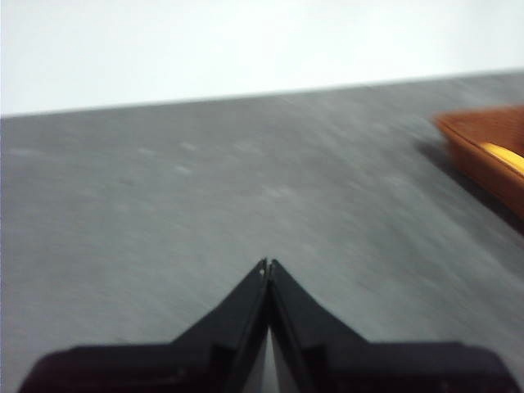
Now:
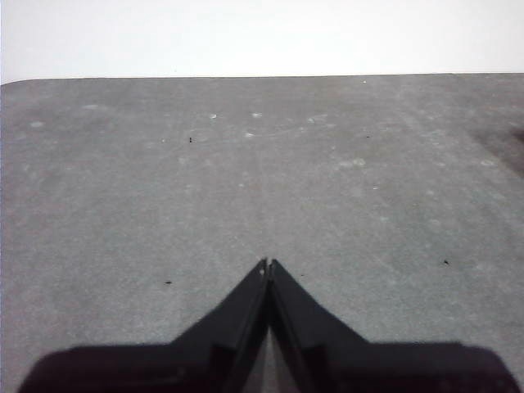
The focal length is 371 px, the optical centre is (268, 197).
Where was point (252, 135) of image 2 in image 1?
[186, 170]
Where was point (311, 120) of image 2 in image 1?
[239, 148]
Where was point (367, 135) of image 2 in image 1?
[292, 160]
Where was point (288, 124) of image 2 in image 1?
[220, 154]
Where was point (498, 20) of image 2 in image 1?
[399, 35]
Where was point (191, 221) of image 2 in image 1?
[138, 275]
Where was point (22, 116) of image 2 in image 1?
out of view
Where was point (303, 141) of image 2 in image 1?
[235, 172]
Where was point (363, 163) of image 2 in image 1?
[290, 191]
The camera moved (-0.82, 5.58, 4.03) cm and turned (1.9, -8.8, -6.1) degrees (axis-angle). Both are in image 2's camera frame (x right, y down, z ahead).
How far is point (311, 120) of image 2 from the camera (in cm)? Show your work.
Match in image 1: (239, 148)
Lens distortion: small
With the camera's turn undone = (239, 148) rotated by (-1.9, 8.8, 6.1) degrees = (301, 161)
Parallax in y = 161 - 120 = 41 px
Pixels from centre = 161 - 197 = -36 px
Depth = (focal length * move down - pixels from centre * move ahead) / parallax = (371 * 5.58 - (-36) * 4.03) / 41 = (2070.18 - (-145.08)) / 41 = 2215.26 / 41 = 54.0 cm
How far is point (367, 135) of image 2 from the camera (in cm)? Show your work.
Match in image 1: (292, 160)
Lens distortion: small
With the camera's turn undone = (292, 160) rotated by (-1.9, 8.8, 6.1) degrees = (353, 178)
Parallax in y = 178 - 135 = 43 px
Pixels from centre = 178 - 197 = -19 px
Depth = (focal length * move down - pixels from centre * move ahead) / parallax = (371 * 5.58 - (-19) * 4.03) / 43 = (2070.18 - (-76.57)) / 43 = 2146.75 / 43 = 49.9 cm
